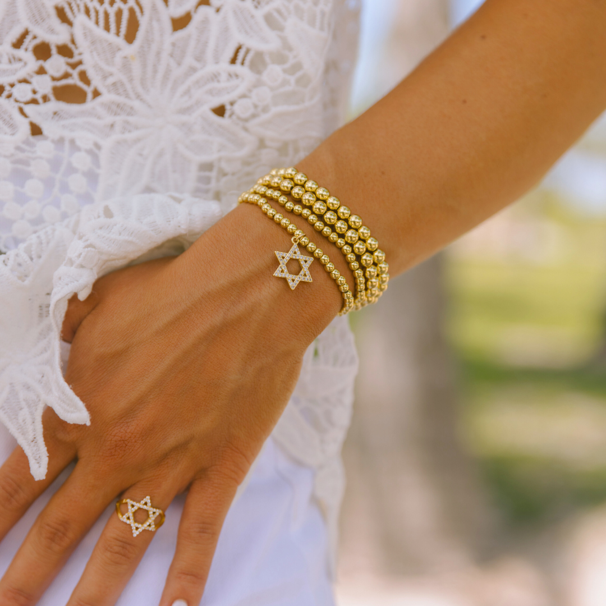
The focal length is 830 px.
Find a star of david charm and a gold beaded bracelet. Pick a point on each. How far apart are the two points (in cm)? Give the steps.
Star of david charm: pixel (285, 270), depth ≈ 29.5 cm
Gold beaded bracelet: pixel (341, 225), depth ≈ 30.0 cm
Difference across the image ≈ 2.6 cm
Depth difference = 30.0 − 29.5 = 0.5 cm
Straight-line distance = √(difference across the image² + depth difference²) = √(2.6² + 0.5²) = 2.6 cm
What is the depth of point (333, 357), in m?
0.362
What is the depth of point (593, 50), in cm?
30.8
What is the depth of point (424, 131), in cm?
30.8
